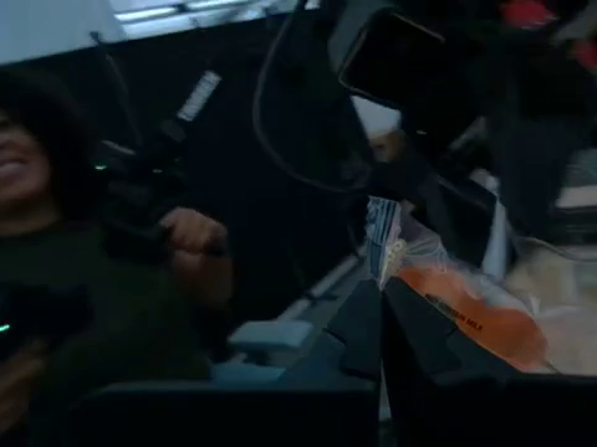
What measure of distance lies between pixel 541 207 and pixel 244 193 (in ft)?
7.777

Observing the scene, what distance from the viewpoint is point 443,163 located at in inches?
8.05

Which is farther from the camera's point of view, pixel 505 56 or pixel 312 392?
pixel 505 56

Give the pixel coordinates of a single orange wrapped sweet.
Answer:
[469,309]

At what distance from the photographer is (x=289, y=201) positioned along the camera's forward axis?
267.4 cm

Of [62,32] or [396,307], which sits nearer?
[396,307]

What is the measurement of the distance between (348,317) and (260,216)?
2462 millimetres

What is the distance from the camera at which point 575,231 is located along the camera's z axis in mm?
483

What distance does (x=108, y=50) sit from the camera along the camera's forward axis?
1.999 metres

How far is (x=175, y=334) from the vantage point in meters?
0.717

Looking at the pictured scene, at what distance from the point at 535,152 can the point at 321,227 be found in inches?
106.87

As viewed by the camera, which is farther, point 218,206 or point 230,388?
point 218,206

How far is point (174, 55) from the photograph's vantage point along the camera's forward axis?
219.1 cm

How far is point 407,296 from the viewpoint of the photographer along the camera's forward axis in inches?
3.51

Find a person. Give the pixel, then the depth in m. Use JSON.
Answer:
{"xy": [41, 248], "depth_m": 0.621}

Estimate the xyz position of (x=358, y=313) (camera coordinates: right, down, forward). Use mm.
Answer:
(12, 18, 81)

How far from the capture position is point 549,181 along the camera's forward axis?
142 mm

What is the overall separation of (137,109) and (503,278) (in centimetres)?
199.5

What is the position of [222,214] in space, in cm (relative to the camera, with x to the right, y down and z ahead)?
(-43.6, -5.3, 236.5)
